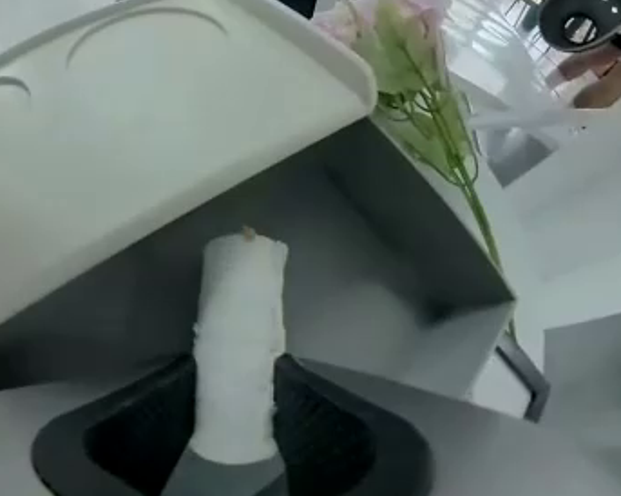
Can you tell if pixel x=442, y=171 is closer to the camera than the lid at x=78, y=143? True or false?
false
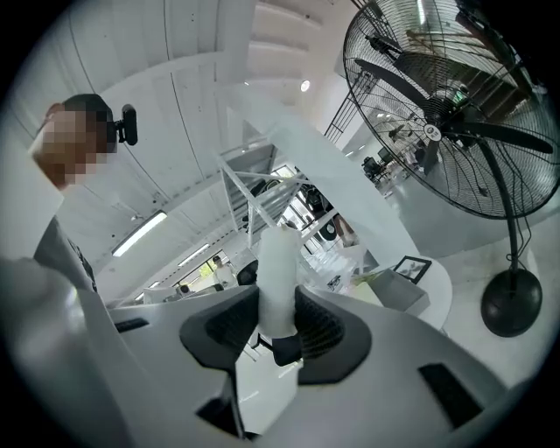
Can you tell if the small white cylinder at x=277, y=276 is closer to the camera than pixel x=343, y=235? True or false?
true
